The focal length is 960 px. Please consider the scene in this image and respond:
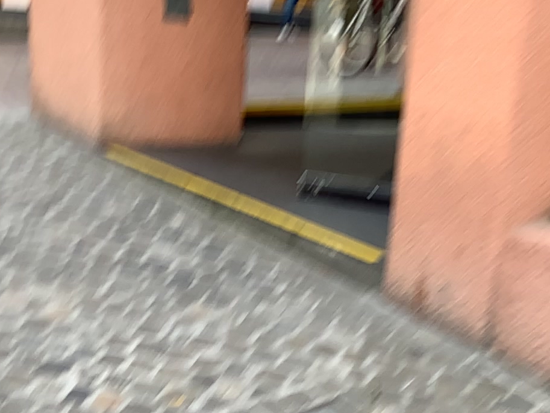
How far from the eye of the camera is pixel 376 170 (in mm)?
4474

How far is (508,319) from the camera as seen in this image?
307 cm

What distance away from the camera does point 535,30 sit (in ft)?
9.46

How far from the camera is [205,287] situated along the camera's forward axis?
137 inches

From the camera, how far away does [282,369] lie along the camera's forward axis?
9.53ft

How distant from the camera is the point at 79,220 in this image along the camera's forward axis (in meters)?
4.08

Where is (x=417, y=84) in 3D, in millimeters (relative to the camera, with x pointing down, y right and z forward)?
(-408, 480, 3247)

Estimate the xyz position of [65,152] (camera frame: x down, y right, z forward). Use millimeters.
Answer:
(-278, -1091, 5055)

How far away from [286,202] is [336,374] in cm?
146

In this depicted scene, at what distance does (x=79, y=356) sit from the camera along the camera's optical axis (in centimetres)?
293

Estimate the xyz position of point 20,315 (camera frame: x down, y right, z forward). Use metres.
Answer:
(0.36, -0.85, 3.19)

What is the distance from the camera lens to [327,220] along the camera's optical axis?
13.2ft

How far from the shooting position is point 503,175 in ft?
9.85
